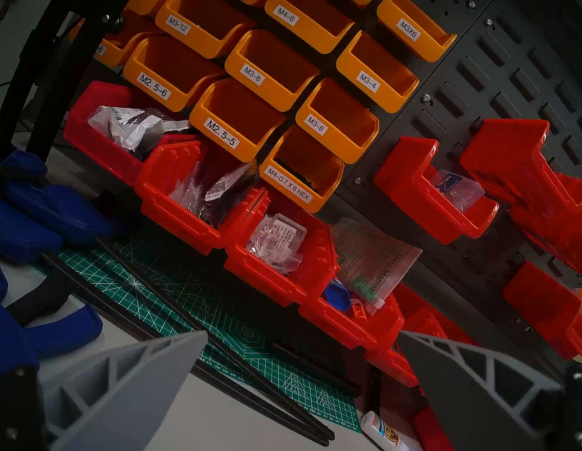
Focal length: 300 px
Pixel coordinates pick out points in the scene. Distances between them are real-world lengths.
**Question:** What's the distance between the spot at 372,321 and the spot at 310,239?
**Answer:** about 130 millimeters

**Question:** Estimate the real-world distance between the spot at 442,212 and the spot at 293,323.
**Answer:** about 286 millimeters

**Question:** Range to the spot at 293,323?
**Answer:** about 468 millimeters

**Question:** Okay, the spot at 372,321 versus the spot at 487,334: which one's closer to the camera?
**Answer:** the spot at 372,321

